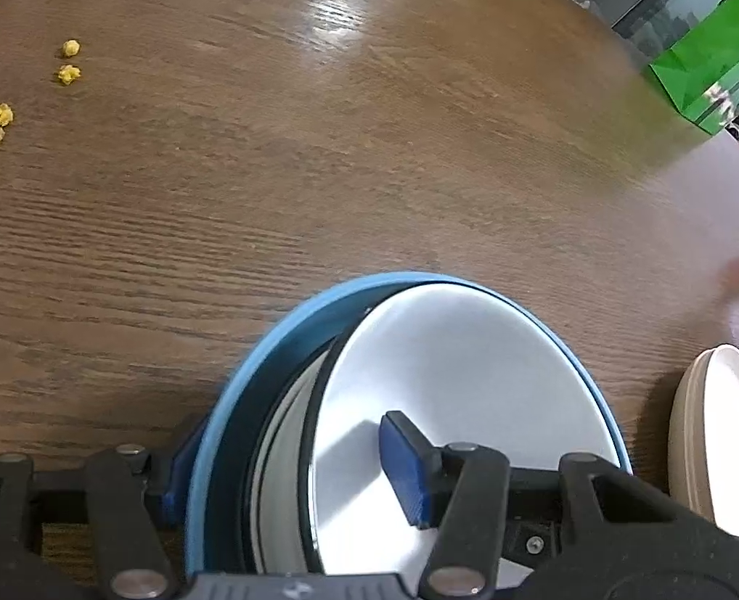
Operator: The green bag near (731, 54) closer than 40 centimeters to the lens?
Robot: No
